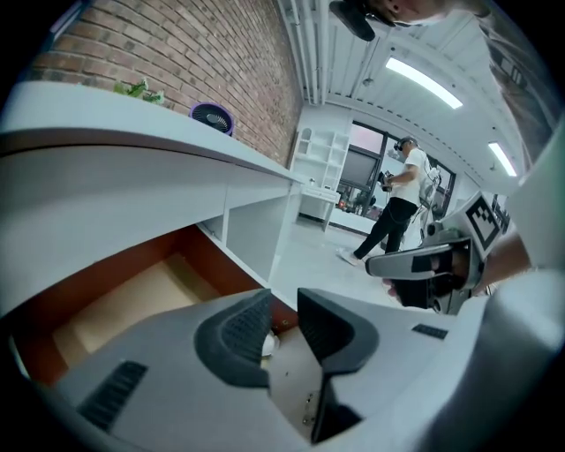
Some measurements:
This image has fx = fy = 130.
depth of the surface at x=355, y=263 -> 145 centimeters
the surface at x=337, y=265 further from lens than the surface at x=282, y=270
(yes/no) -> Yes
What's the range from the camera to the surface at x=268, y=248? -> 78 centimeters
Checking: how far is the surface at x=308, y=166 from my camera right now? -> 242 centimeters
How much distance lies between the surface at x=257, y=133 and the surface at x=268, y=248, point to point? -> 112 centimeters
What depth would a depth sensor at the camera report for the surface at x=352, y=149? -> 252 centimeters
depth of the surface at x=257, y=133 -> 114 centimeters
